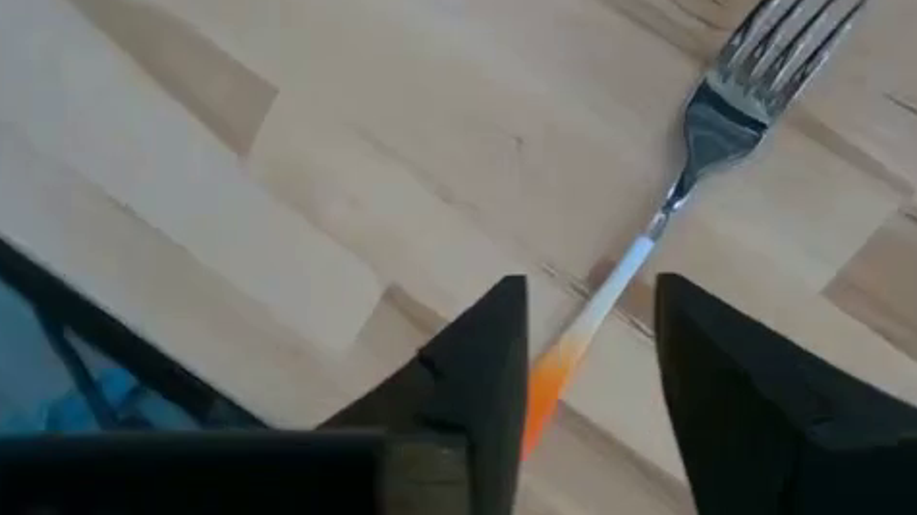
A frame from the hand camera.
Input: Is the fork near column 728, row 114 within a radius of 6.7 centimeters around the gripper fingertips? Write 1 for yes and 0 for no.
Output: 0
